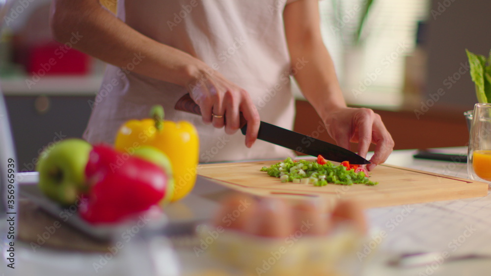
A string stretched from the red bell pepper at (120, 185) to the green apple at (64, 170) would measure 6.6 cm.
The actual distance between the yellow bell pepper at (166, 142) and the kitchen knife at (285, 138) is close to 27.9 cm.
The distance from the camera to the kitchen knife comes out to 107.0 cm.
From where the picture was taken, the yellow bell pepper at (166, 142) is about 83.6 cm away.
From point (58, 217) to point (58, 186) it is 3.2 cm.
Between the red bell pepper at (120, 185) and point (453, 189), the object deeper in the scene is point (453, 189).
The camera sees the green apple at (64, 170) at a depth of 72.9 cm.
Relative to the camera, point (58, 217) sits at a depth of 73.6 cm.
